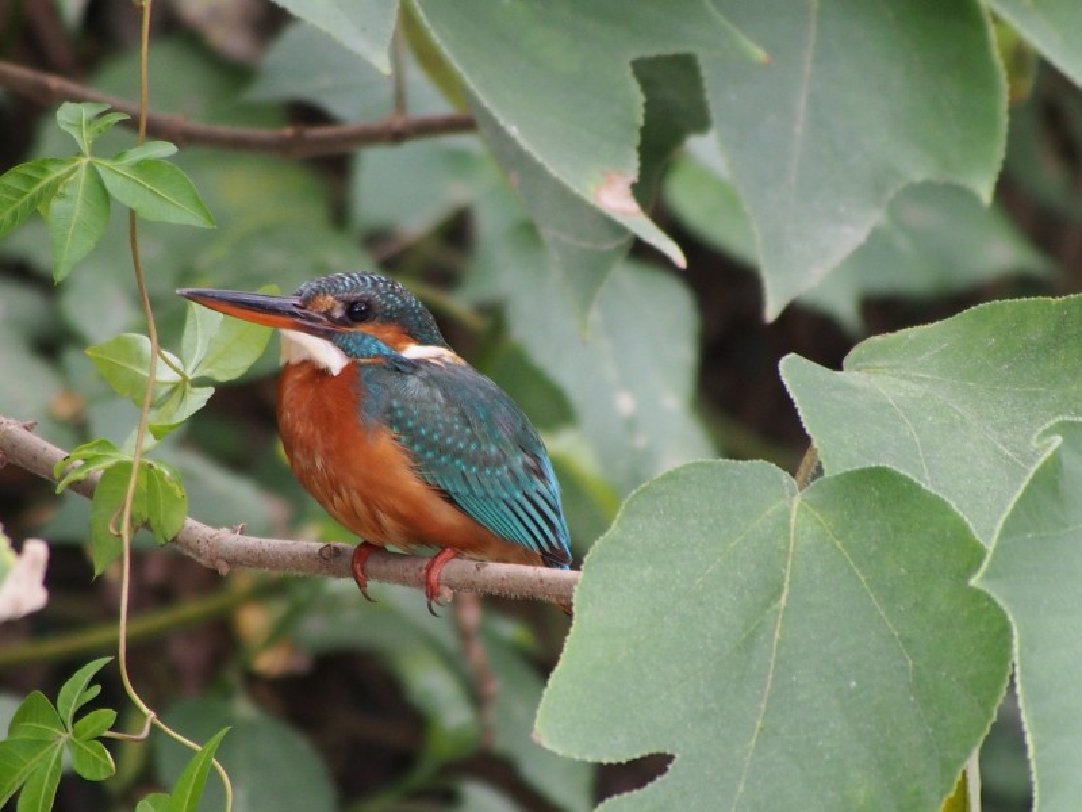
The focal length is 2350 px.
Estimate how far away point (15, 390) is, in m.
0.762
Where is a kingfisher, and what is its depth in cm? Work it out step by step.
Pixel: (402, 428)
Opposite edges: (223, 290), (548, 566)
Size in pixels = √((548 − 223)² + (566 − 290)²) = 426 px
True size ≈ 11.0 cm
Distance from the camera = focal length × true size / size in pixels = 2350 × 11.0 / 426 = 60.7 cm
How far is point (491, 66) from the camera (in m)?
0.493
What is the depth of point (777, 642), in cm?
44.9
